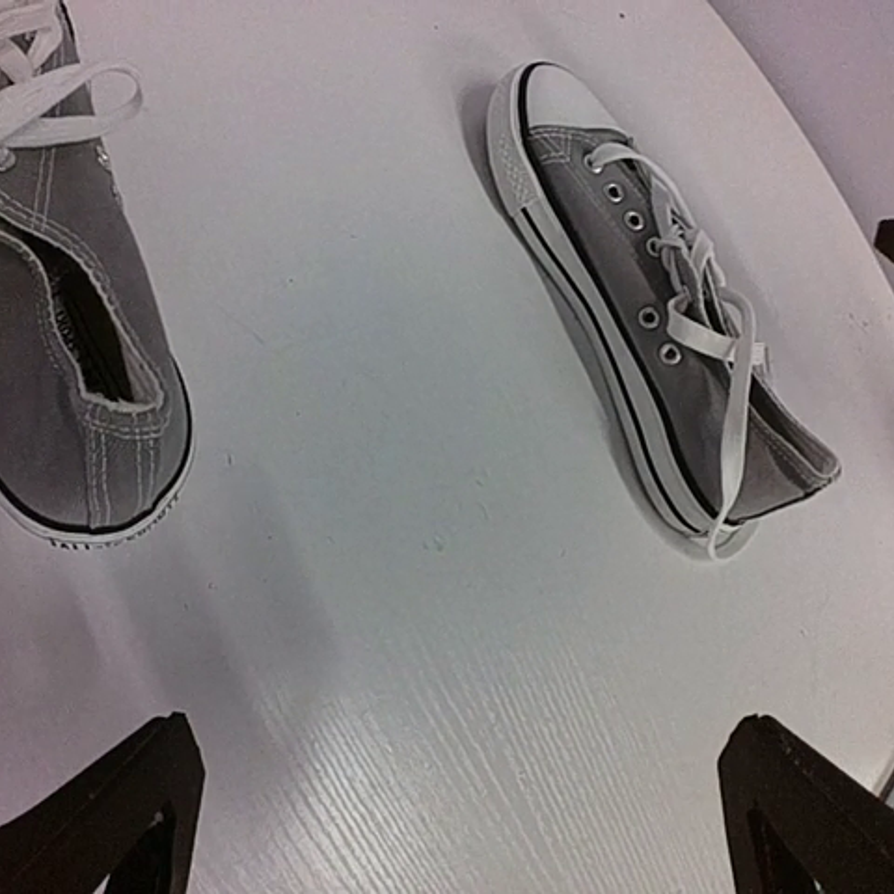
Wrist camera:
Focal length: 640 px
Self-check: in my camera frame, up or down to aim at the shoe at [47, 317]?
Options: down | up
Answer: up
Would the hand remain short of the shoe at [47, 317] following a 5 cm forward move along its axis?
Options: Yes | No
Answer: Yes
For alignment with the shoe at [47, 317], what lateral step should the arm take?
Options: 10.9 cm to the right | 10.9 cm to the left
Answer: 10.9 cm to the left
